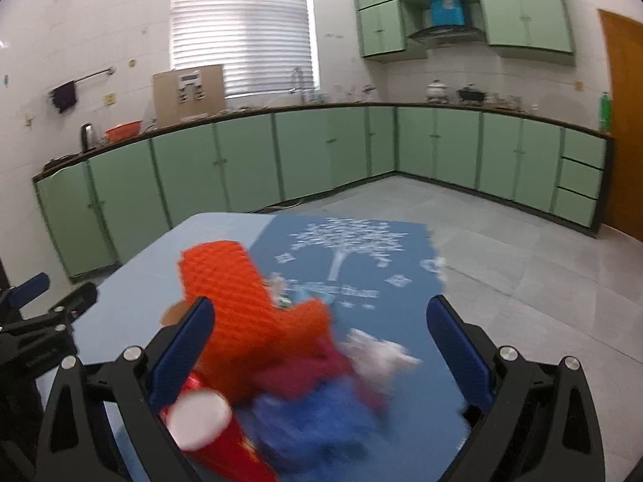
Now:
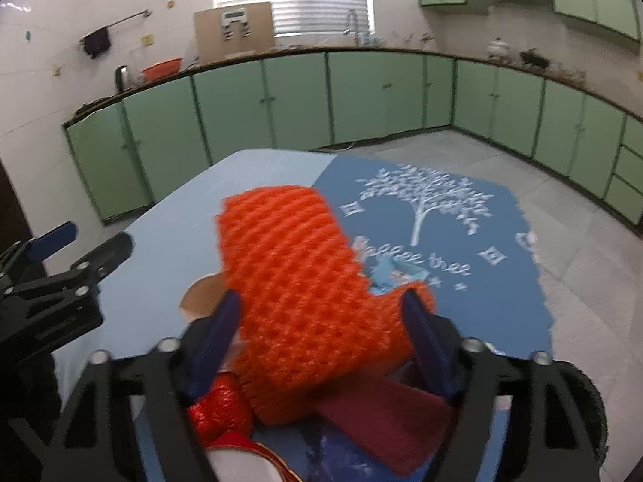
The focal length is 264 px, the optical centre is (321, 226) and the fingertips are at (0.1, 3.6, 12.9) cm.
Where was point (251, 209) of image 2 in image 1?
[198, 256]
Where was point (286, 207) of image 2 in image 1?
[219, 253]
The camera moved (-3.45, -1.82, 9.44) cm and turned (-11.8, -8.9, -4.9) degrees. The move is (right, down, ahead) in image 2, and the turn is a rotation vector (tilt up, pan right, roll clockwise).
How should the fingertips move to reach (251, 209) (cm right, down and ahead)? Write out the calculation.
In image 1: (198, 256)
Lens distortion: too large to triangulate
Depth ≈ 14.2 cm
Right of the camera ≈ -3.9 cm
Down from the camera ≈ -1.0 cm
From the fingertips = (right, down, depth) - fingertips = (-3.9, -1.0, 14.2) - (0.1, 3.6, 12.9) = (-4.0, -4.6, 1.3) cm
Between the fingers? no
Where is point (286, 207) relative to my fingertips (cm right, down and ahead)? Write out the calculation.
In image 1: (219, 253)
Lens distortion: too large to triangulate
Depth ≈ 14.6 cm
Right of the camera = (x - centre x) × depth / focal length = (286 - 321) × 14.6 / 264 = -1.9 cm
Down from the camera = (y - centre y) × depth / focal length = (207 - 226) × 14.6 / 264 = -1.1 cm
From the fingertips = (right, down, depth) - fingertips = (-1.9, -1.1, 14.6) - (0.1, 3.6, 12.9) = (-2.0, -4.7, 1.7) cm
Between the fingers? no
